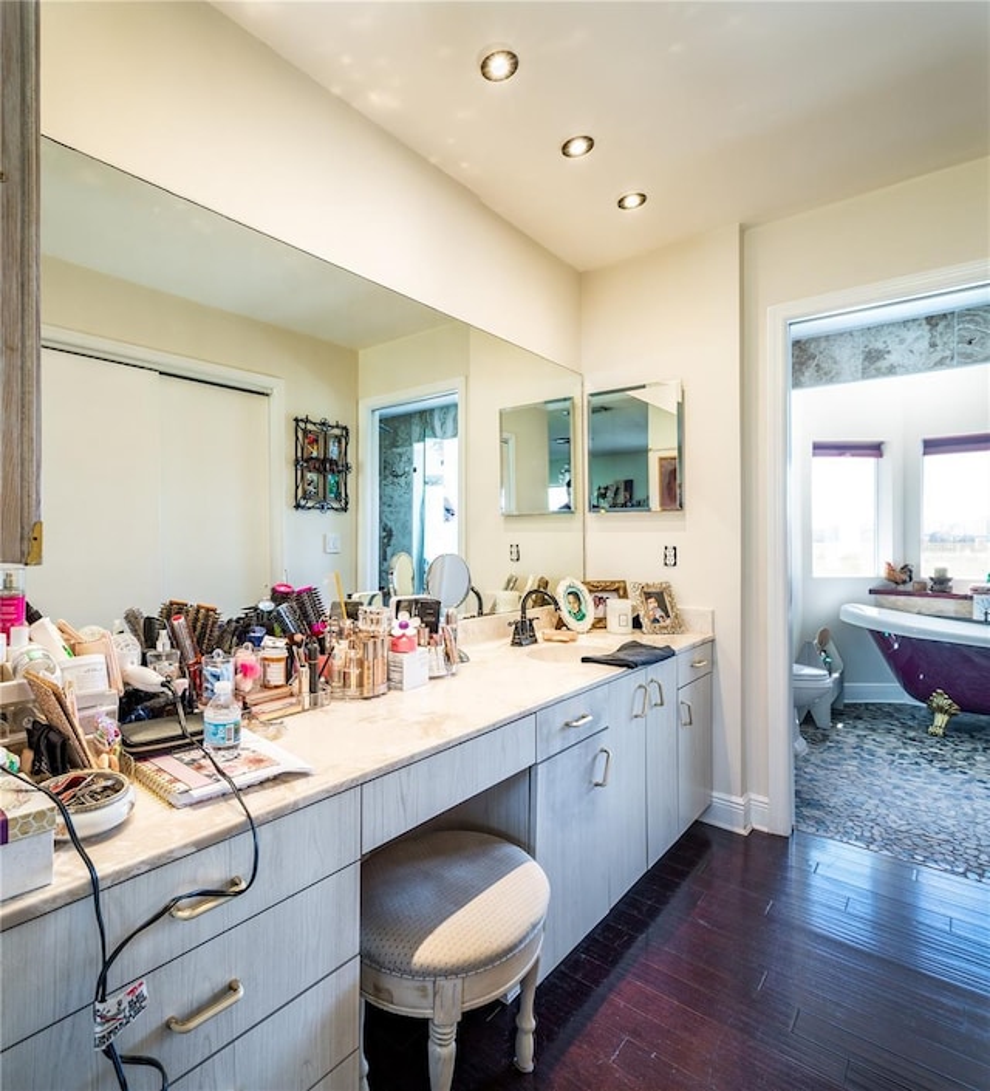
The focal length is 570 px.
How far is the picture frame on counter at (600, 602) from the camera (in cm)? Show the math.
Endpoints: (605, 579), (605, 626)
Real span ≈ 22.5 cm
Span in pixels = 626 - 579 = 47 px
Depth = focal length · real span / span in pixels = 570 · 22.5 / 47 = 272.9 cm
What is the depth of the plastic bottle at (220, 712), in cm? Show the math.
Endpoints: (221, 681), (221, 751)
Real span ≈ 12.8 cm
Span in pixels = 751 - 681 = 70 px
Depth = focal length · real span / span in pixels = 570 · 12.8 / 70 = 104.2 cm
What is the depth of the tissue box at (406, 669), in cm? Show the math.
Endpoints: (408, 651), (408, 690)
Real span ≈ 11.2 cm
Span in pixels = 690 - 651 = 39 px
Depth = focal length · real span / span in pixels = 570 · 11.2 / 39 = 163.7 cm
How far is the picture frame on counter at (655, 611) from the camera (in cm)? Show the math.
Endpoints: (658, 582), (658, 634)
Real span ≈ 23.6 cm
Span in pixels = 634 - 582 = 52 px
Depth = focal length · real span / span in pixels = 570 · 23.6 / 52 = 258.7 cm
